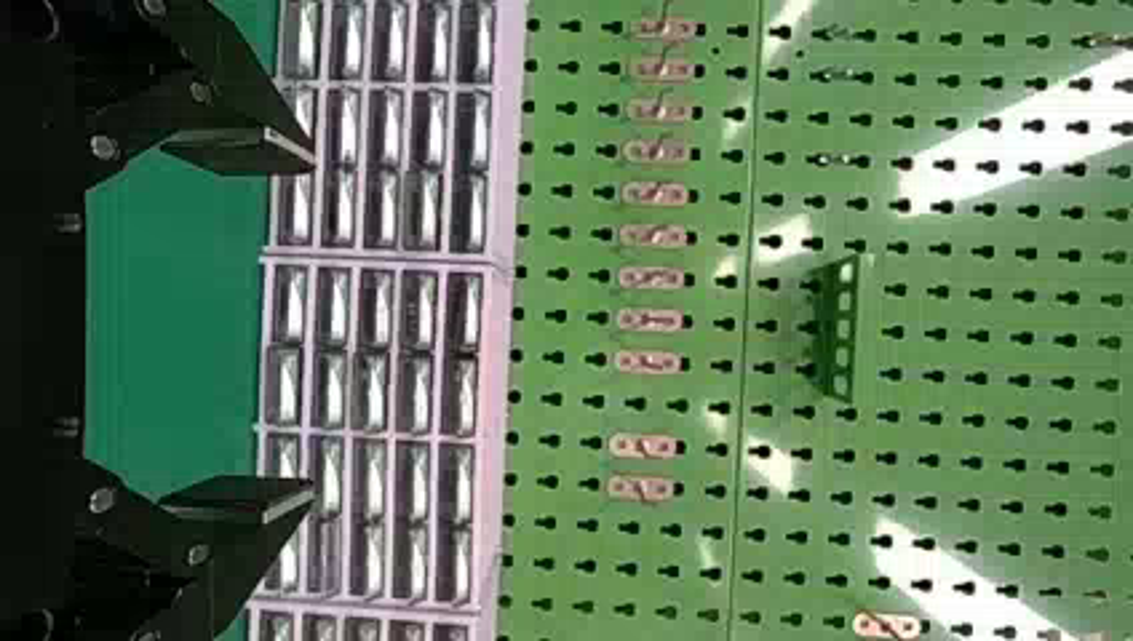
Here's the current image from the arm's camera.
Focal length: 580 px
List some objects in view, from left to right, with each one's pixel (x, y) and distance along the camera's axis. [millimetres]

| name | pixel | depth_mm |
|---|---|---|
| silver metal piece | [284, 388] | 536 |
| silver metal piece | [289, 281] | 541 |
| silver metal piece | [332, 367] | 537 |
| silver metal piece | [332, 284] | 544 |
| silver metal piece | [372, 369] | 534 |
| silver metal piece | [375, 287] | 544 |
| silver metal piece | [375, 455] | 540 |
| silver metal piece | [388, 105] | 541 |
| silver metal piece | [420, 289] | 535 |
| silver metal piece | [423, 225] | 532 |
| silver metal piece | [466, 372] | 536 |
| silver metal piece | [645, 236] | 683 |
| silver metal piece | [656, 321] | 681 |
| silver metal piece | [666, 279] | 681 |
| green pegboard | [808, 375] | 683 |

